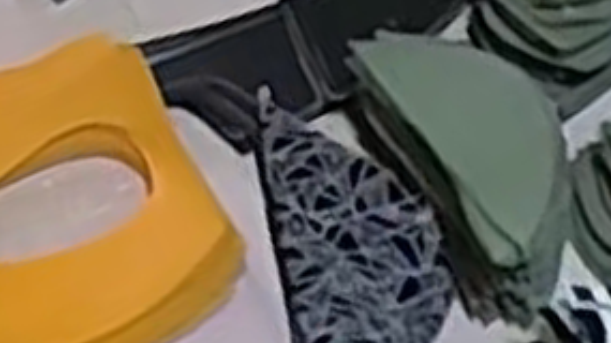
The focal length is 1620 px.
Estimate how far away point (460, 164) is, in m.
0.657
